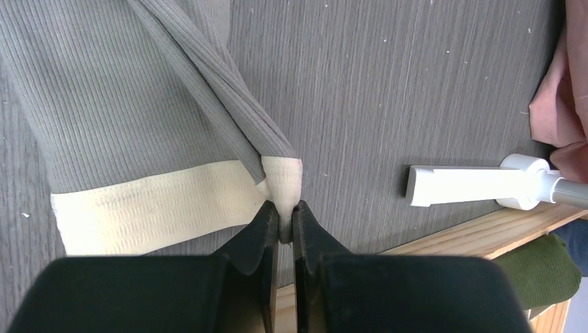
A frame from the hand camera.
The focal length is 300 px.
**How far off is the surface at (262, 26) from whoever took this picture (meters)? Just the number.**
0.165

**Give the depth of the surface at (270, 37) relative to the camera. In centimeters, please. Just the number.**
16.8

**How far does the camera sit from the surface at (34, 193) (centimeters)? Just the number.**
13.2

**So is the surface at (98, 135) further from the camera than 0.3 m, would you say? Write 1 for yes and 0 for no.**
0

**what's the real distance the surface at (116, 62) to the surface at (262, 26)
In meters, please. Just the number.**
0.077

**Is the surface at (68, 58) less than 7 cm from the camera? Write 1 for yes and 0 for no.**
0

